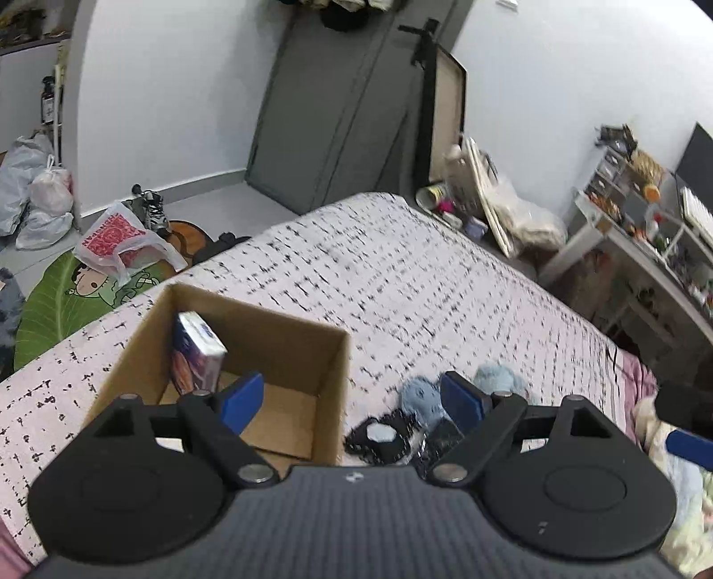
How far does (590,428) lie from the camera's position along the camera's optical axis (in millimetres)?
72

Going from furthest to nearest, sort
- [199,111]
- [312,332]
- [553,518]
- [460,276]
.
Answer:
[199,111], [460,276], [312,332], [553,518]

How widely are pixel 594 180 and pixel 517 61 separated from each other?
1.573ft

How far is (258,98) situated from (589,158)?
1400 millimetres

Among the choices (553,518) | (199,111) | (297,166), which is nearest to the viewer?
(553,518)

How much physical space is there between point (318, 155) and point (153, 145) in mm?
706

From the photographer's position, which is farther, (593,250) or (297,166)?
(297,166)

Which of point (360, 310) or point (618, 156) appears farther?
point (618, 156)

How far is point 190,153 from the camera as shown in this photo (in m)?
1.200

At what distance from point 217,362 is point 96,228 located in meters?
0.981

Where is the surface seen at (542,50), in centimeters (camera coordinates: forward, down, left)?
(73.4, -82.0, -63.1)

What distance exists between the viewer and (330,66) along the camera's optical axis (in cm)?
112.9

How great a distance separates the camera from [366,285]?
458 mm

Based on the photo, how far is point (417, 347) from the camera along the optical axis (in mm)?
393

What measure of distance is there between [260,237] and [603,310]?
1.022m

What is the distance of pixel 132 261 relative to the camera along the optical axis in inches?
33.82

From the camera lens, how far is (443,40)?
884 millimetres

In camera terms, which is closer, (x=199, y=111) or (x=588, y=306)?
(x=588, y=306)

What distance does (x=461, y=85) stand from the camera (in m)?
0.919

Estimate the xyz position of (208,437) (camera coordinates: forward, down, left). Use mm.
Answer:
(70, 34, 35)

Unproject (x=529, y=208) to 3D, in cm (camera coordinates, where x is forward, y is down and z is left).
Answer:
(88.2, -27.1, -53.4)

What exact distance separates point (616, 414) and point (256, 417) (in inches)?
21.90

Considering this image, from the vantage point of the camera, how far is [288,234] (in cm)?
49.0
